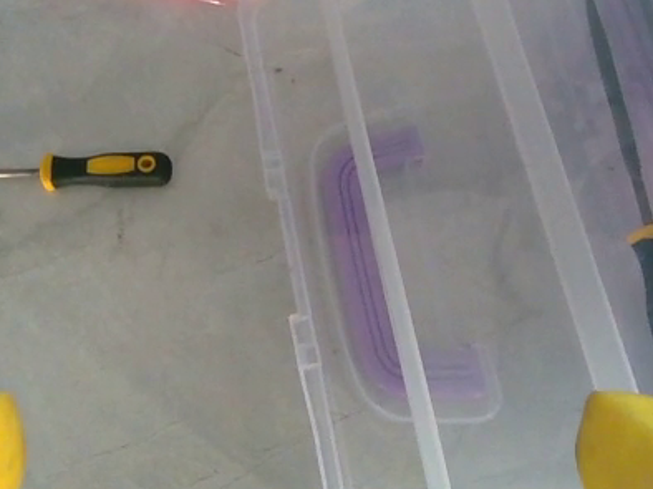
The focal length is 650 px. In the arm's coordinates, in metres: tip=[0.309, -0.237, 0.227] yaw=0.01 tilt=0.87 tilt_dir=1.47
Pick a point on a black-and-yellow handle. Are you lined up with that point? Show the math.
Black-and-yellow handle: at (106, 169)
Spot straight below the gripper: (242, 456)
Gap right in the picture ≈ -0.067 m
Gap up in the picture ≈ 0.125 m
Picture right, in the arm's axes = (cos(yaw), sin(yaw)) = (cos(0.01), sin(0.01)) = (1.000, 0.010)
Picture up, in the arm's axes = (-sin(yaw), cos(yaw)) = (-0.010, 1.000)
Move = gap right × picture right + gap up × picture up = -0.067 × (1.000, 0.010) + 0.125 × (-0.010, 1.000) = (-0.068, 0.124) m
Goal = tip + move = (0.309, -0.237) + (-0.068, 0.124) = (0.241, -0.113) m
Distance to move = √((-0.068)² + 0.124²) = 0.141 m
Lined up (within 0.02 m)? 0.141 ≥ 0.02, so no
